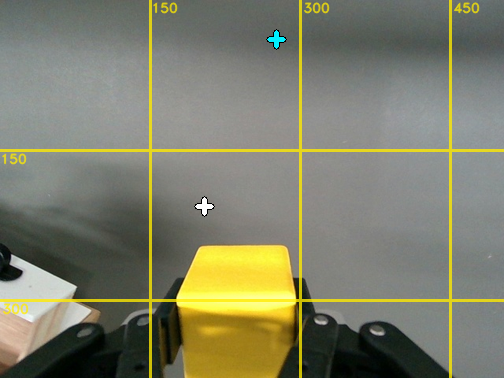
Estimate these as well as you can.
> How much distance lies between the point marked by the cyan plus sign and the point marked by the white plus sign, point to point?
It comes to 288 mm.
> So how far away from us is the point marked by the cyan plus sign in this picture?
The camera is 462 mm from the point marked by the cyan plus sign.
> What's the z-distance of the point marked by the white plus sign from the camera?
521 mm, roughly.
